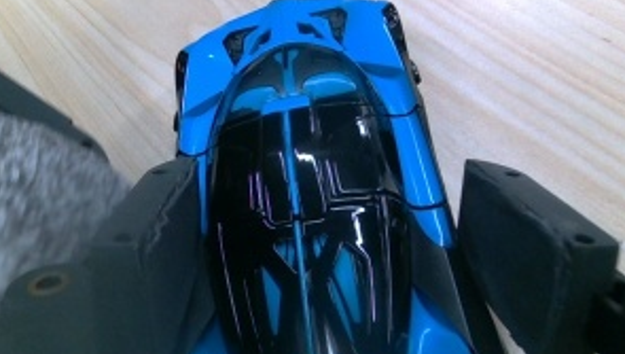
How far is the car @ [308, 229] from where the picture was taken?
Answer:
The camera is 3.5 in from the car @ [308, 229].
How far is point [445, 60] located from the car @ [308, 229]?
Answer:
I get 3.5 in.
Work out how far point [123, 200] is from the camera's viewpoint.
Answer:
Depth: 2.9 in.
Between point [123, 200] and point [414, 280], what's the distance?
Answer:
I'd say 2.1 in.
